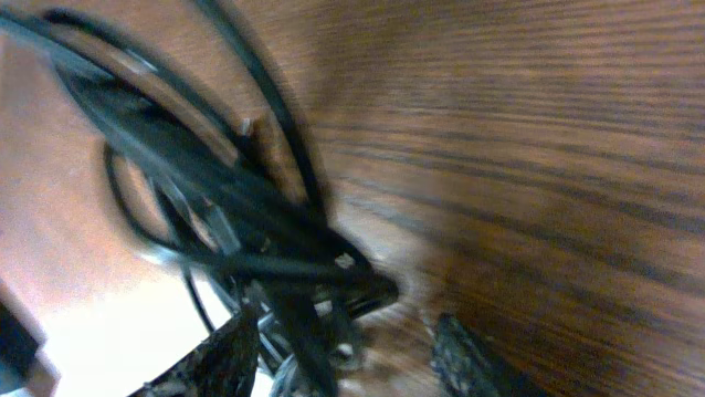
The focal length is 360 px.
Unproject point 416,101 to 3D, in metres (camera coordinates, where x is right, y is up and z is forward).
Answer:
(0.019, 0.030, 0.109)

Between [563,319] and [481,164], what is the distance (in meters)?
0.04

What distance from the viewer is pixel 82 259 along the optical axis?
29.3 cm

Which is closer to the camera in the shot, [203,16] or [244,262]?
[244,262]

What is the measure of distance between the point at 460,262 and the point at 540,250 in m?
0.02

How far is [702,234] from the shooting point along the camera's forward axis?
7.0 centimetres

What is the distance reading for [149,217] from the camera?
0.727 ft

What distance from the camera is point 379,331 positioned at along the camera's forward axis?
113 millimetres

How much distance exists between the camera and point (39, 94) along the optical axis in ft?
1.36

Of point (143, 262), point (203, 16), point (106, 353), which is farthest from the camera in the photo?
point (106, 353)

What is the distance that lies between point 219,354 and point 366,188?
0.07m

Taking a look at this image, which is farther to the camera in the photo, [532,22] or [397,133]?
[397,133]

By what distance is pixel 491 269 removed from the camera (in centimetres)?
9.4

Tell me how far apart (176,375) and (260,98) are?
121 millimetres

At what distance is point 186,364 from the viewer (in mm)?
64

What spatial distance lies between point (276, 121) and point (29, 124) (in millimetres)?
473

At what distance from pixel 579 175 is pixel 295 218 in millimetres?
70

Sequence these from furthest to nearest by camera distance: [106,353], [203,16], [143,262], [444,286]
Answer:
[106,353]
[143,262]
[203,16]
[444,286]

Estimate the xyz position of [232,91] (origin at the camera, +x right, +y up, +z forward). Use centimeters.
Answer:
(-5.7, 5.1, 17.0)

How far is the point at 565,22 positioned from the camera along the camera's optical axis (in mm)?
86

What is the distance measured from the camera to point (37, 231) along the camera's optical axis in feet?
1.28

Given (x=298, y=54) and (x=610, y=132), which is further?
(x=298, y=54)

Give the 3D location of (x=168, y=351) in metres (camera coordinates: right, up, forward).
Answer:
(-0.102, -0.084, 0.196)
